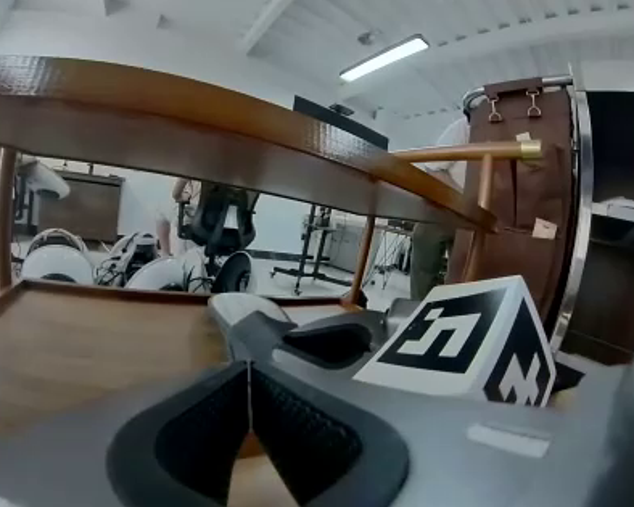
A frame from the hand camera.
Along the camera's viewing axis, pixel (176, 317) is 289 millimetres out.
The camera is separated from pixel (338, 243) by 3777 millimetres.
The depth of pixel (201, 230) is 1423 millimetres.
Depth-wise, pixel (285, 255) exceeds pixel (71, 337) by 3375 millimetres.
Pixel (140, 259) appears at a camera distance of 1000 millimetres.
